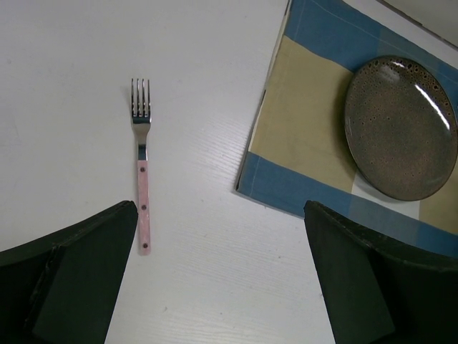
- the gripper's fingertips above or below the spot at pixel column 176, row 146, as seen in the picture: below
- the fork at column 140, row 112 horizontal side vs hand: left
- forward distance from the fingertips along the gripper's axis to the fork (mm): 204
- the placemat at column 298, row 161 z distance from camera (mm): 410
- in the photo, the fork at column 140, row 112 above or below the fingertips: above
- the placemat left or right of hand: right
